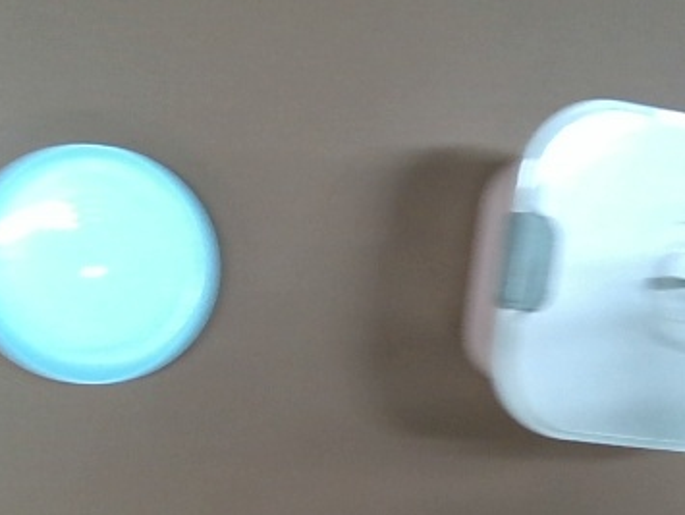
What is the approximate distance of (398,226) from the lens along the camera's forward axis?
2.130 ft

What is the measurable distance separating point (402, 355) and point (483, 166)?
0.588 ft

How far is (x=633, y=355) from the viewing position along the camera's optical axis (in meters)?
0.523

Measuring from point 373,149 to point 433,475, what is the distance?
0.291 m

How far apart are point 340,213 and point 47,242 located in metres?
0.235

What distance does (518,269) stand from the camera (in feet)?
1.646

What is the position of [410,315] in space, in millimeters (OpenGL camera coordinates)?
(59, -51, -651)

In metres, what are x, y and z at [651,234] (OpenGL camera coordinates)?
(0.217, 0.016, -0.525)

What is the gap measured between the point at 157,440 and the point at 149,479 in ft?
0.110

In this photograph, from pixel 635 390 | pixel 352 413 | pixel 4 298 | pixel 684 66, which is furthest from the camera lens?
pixel 684 66

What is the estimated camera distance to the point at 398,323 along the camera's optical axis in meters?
0.649

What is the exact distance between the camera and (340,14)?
2.100ft

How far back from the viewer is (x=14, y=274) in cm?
58.8

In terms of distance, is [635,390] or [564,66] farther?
[564,66]

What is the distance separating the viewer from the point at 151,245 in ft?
1.991

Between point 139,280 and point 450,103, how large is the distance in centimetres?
30.0

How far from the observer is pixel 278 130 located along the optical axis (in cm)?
63.1

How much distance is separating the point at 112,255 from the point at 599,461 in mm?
475

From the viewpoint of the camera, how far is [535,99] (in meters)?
0.670

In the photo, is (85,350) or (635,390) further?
(85,350)

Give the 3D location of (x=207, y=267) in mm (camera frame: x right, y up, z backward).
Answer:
(-108, -9, -607)

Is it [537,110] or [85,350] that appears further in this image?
[537,110]

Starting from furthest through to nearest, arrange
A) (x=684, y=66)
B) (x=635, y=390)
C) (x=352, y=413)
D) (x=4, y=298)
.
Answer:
(x=684, y=66), (x=352, y=413), (x=4, y=298), (x=635, y=390)
